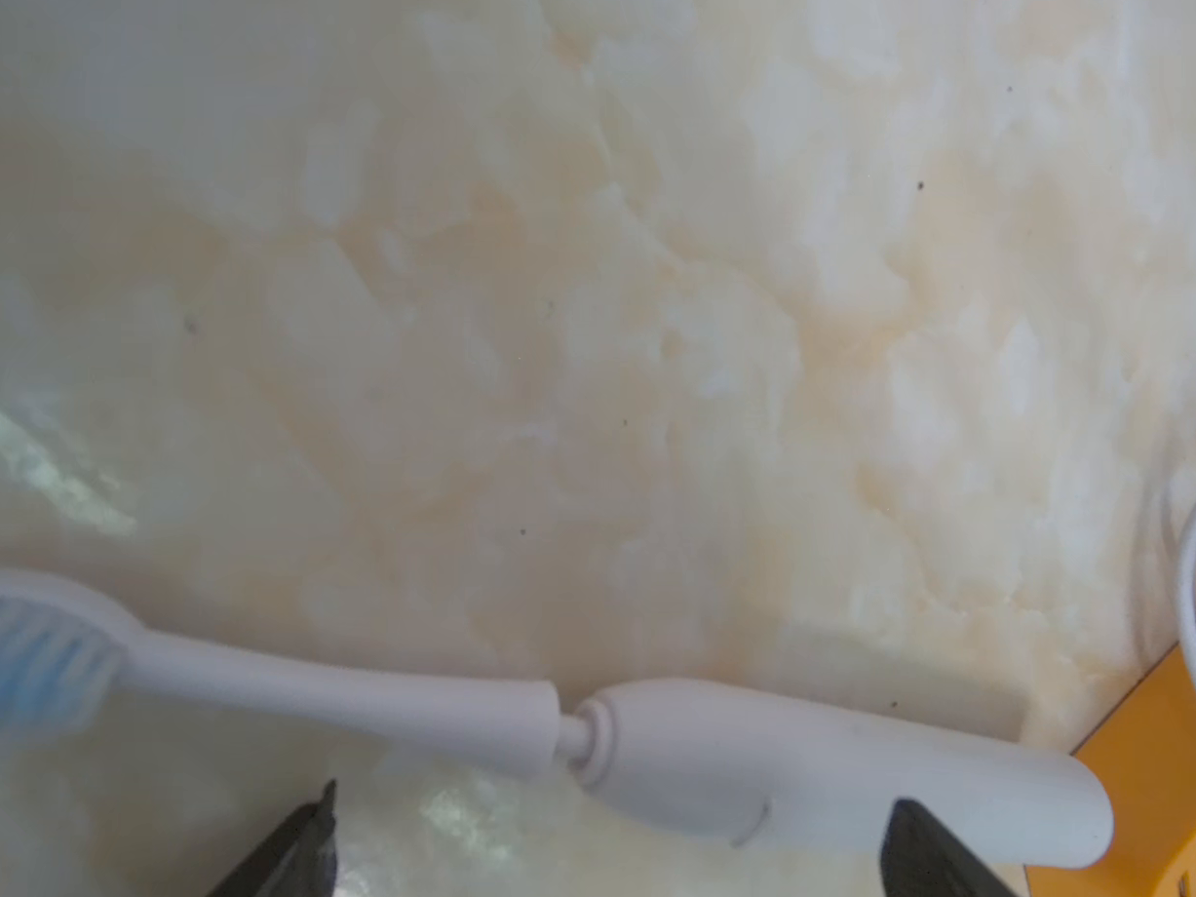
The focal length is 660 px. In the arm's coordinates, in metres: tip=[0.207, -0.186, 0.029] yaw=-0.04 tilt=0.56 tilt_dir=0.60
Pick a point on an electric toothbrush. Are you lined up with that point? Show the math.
Electric toothbrush: pixel (695, 760)
Going straight down, the gripper lands at: (577, 792)
Offset right in the image ≈ 0.018 m
Offset up in the image ≈ 0.005 m
Image right, in the arm's axes = (cos(yaw), sin(yaw)) = (cos(-0.04), sin(-0.04)) = (0.999, -0.040)
Image up, in the arm's axes = (-sin(yaw), cos(yaw)) = (0.040, 0.999)
Move = offset right × image right + offset up × image up = 0.018 × (0.999, -0.040) + 0.005 × (0.040, 0.999) = (0.018, 0.004) m
Goal = tip + move = (0.207, -0.186) + (0.018, 0.004) = (0.225, -0.182) m
Distance to move = √(0.018² + 0.004²) = 0.018 m
Lined up (within 0.02 m)? 0.018 < 0.02, so yes
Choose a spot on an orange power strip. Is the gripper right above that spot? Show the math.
Orange power strip: pixel (1143, 739)
Going straight down, the gripper lands at: (577, 792)
Offset right in the image ≈ 0.172 m
Offset up in the image ≈ -0.033 m (measured parallel to the ground, though from here the point appears above the landing spot)
Image right, in the arm's axes = (cos(yaw), sin(yaw)) = (cos(-0.04), sin(-0.04)) = (0.999, -0.040)
Image up, in the arm's axes = (-sin(yaw), cos(yaw)) = (0.040, 0.999)
Move = offset right × image right + offset up × image up = 0.172 × (0.999, -0.040) + (-0.033) × (0.040, 0.999) = (0.171, -0.040) m
Goal = tip + move = (0.207, -0.186) + (0.171, -0.040) = (0.378, -0.226) m
Distance to move = √(0.171² + (-0.040)²) = 0.176 m
Lined up (within 0.02 m)? 0.176 ≥ 0.02, so no
